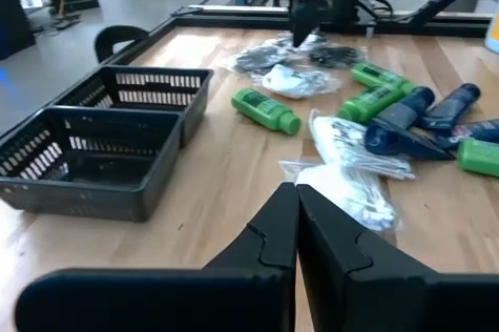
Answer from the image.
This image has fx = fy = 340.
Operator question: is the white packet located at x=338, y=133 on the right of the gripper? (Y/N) Y.
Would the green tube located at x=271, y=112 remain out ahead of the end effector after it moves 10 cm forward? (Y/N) Y.
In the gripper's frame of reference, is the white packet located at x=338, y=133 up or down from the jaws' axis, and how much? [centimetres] Down 5.2 cm.
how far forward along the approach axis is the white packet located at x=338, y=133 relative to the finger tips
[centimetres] 23.4 cm.
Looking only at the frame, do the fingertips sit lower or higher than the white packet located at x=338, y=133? Lower.
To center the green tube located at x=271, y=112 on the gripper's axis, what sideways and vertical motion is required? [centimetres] Left 0.1 cm; down 4.8 cm.
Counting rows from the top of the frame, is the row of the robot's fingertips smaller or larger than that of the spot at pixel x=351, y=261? Smaller.
